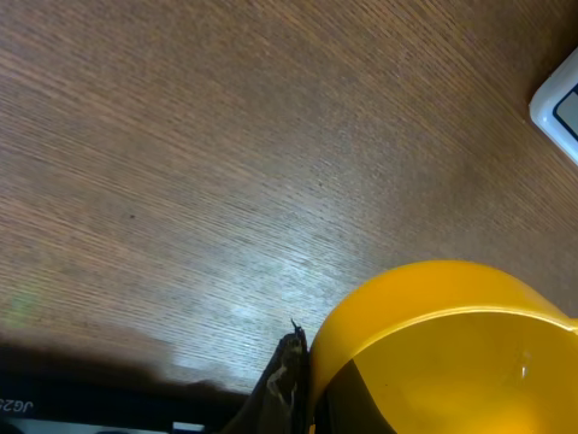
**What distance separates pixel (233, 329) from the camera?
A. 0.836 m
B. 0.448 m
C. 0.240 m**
C

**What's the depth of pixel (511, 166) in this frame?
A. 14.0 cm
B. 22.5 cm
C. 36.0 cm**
B

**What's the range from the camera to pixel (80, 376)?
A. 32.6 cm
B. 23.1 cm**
B

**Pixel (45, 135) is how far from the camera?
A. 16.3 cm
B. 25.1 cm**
A

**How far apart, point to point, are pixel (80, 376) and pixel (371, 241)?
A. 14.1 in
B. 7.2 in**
B

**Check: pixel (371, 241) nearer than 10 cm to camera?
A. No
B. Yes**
A

